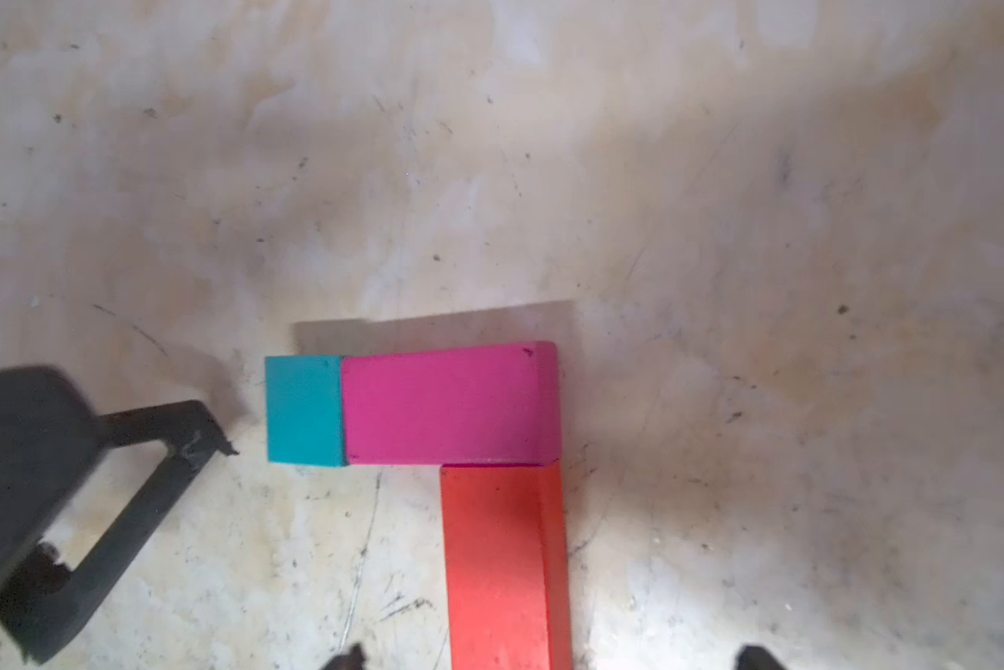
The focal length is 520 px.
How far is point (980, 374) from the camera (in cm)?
10.6
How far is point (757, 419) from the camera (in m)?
0.121
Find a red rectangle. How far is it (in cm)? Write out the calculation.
Pixel: (499, 505)
Edge pixels: (448, 599), (567, 592)
Size in the image = √((567 − 448)² + (599 − 592)²) = 119 px
Real size ≈ 3.1 cm
Distance from the camera = focal length × real size / size in the image = 520 × 3.1 / 119 = 13.5 cm
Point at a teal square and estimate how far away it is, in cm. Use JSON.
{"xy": [304, 380], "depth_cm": 15.0}
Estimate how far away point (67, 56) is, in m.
0.208
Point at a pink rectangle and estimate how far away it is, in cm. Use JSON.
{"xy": [442, 405], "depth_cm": 13.4}
